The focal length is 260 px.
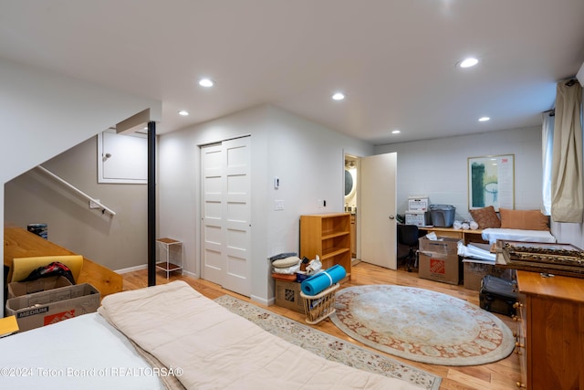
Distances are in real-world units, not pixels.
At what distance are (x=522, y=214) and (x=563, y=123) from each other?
2.35m

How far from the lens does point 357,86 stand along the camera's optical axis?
263 cm

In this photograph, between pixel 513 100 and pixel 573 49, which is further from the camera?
pixel 513 100

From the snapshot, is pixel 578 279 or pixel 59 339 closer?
pixel 59 339

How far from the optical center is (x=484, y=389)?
1782 mm

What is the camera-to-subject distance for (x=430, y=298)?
3332mm

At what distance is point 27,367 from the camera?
1.04 m

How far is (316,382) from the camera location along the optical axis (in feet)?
3.02

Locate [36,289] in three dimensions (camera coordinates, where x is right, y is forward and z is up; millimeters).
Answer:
(-2366, 2395, -869)

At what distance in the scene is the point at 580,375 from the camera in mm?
1282

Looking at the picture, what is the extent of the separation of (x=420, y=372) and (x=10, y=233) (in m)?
4.04

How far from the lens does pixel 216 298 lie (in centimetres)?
330

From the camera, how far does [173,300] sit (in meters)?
1.59

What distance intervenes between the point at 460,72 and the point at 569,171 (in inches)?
47.7

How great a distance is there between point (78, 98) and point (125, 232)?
252cm

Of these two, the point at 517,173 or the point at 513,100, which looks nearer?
the point at 513,100

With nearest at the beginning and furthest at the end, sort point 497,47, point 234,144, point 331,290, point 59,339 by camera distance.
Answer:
point 59,339 → point 497,47 → point 331,290 → point 234,144

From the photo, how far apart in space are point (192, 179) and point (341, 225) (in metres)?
2.49

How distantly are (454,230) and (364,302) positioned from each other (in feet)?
7.18

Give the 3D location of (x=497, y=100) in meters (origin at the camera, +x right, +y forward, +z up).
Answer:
(2.39, 3.01, 1.09)

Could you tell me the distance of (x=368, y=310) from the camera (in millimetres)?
2984

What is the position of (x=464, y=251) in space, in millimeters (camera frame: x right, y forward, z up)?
(2507, 3756, -820)

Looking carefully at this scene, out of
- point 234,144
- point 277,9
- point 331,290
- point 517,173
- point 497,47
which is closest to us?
point 277,9
